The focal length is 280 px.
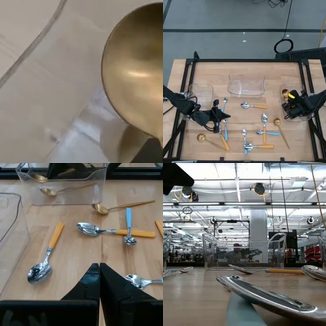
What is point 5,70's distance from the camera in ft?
0.645

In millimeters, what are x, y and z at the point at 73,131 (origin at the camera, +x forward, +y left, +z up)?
(178, 4, -31)

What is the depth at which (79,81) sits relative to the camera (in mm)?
191

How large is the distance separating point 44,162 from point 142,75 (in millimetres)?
92

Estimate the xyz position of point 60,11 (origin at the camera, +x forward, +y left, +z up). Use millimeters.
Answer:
(213, 14, 50)

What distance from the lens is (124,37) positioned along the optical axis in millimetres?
112

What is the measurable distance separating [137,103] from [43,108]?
0.089m

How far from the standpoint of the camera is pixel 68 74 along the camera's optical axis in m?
0.193

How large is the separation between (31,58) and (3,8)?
0.045 meters

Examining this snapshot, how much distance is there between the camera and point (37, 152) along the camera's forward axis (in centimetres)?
17.4

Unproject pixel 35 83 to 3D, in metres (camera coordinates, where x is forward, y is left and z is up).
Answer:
(0.192, 0.029, -0.001)

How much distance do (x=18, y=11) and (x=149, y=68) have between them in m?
0.132

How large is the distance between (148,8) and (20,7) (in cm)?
12.7

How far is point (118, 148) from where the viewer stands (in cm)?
17.1

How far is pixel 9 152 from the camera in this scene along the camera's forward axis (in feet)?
0.577

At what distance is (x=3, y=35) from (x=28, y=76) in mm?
35

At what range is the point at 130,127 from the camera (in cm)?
17.5

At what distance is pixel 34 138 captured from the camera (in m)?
0.178
